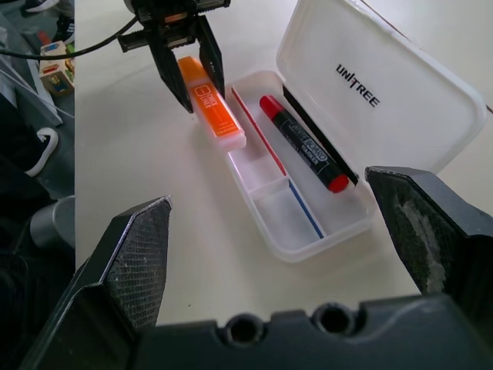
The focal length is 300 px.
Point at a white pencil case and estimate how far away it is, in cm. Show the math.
Location: (401, 99)
Edges: (257, 223), (409, 42)
Size in pixels = sqrt((409 - 257)^2 + (223 - 42)^2) = 236 px
True size ≈ 16.4 cm
Depth = focal length * true size / size in pixels = 300 * 16.4 / 236 = 20.8 cm
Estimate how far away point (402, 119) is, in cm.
21.2
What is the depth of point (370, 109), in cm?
23.3
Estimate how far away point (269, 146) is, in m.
0.268
